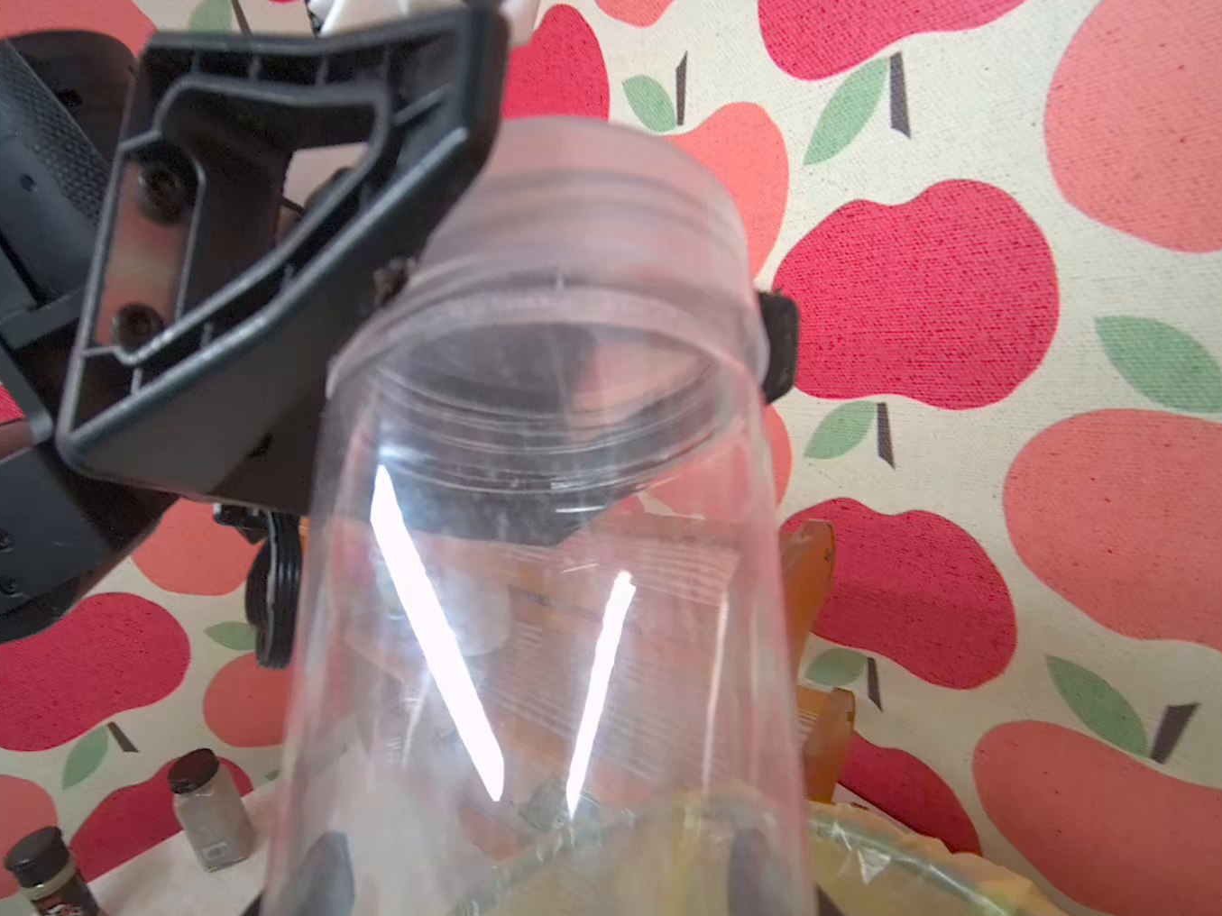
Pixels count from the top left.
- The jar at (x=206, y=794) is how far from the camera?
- ~57.7 cm
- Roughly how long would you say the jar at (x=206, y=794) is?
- ~11.2 cm
